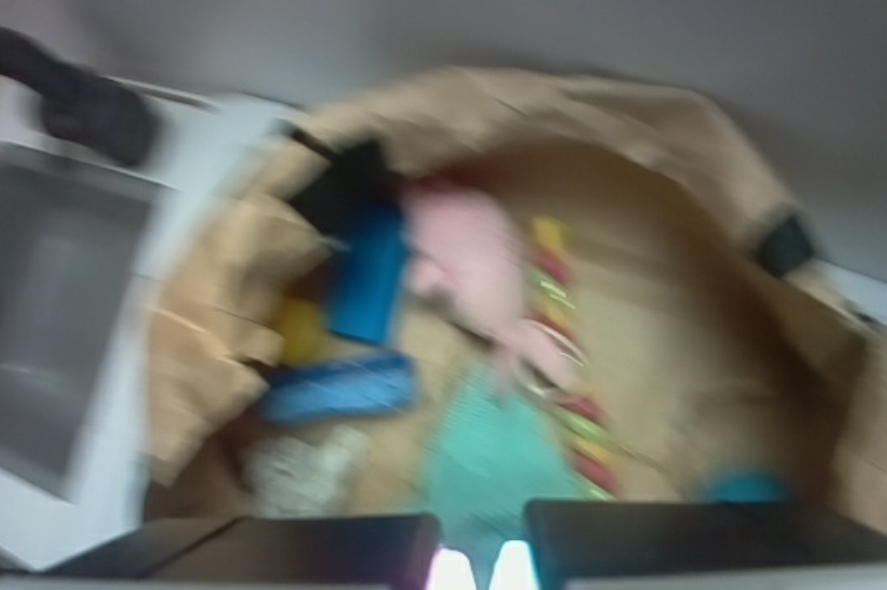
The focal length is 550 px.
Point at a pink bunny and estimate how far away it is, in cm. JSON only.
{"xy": [456, 280], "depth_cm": 24.1}
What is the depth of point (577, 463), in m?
0.25
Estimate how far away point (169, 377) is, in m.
0.17
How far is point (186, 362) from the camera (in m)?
0.17
